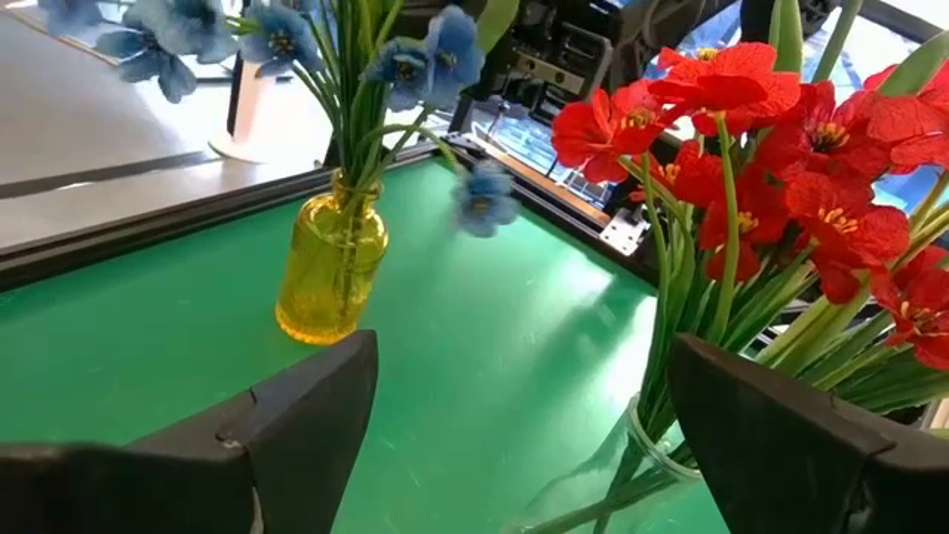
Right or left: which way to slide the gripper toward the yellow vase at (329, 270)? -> left
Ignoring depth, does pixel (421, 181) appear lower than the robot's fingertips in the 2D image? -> no
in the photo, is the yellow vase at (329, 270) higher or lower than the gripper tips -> higher
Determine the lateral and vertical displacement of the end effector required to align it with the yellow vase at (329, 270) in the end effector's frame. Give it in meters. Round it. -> 0.11 to the left; 0.05 down
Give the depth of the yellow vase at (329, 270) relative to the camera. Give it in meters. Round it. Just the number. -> 0.33
